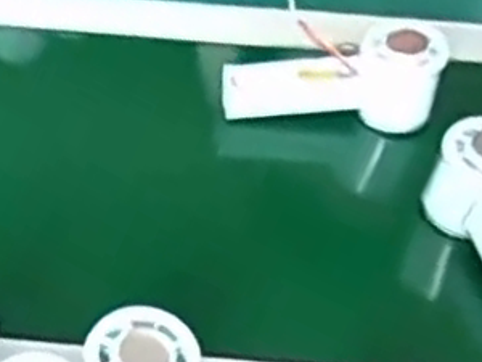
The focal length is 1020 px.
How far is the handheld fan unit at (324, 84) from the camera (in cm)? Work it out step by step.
Edge pixels: (223, 66), (446, 66)
Real size ≈ 15.8 cm
Size in the image = 446 - 223 = 223 px
Depth = focal length × real size / size in the image = 1020 × 15.8 / 223 = 72.3 cm
